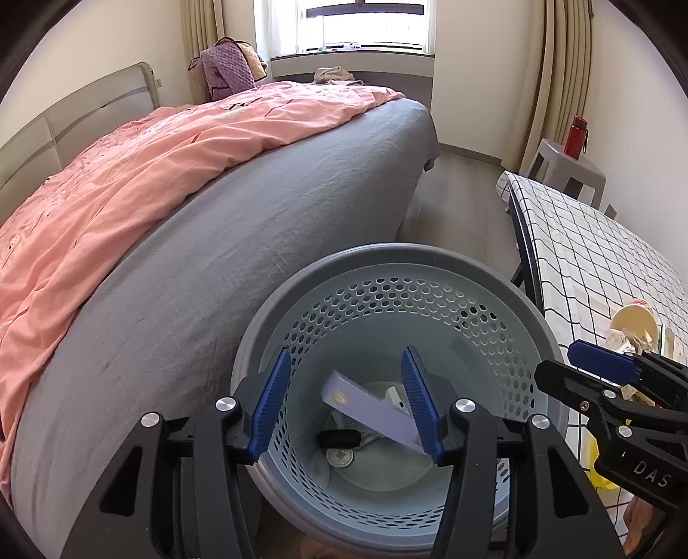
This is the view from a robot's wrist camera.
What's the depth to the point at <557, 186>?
It's roughly 71.6 cm from the lens.

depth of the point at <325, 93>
I'd say 63.0 cm.

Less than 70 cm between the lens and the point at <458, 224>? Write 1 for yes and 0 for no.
0

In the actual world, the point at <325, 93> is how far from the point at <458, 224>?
It's about 81.6 cm.

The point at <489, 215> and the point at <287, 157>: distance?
About 117.7 cm.

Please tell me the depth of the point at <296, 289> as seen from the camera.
Roughly 22.7 cm from the viewpoint.

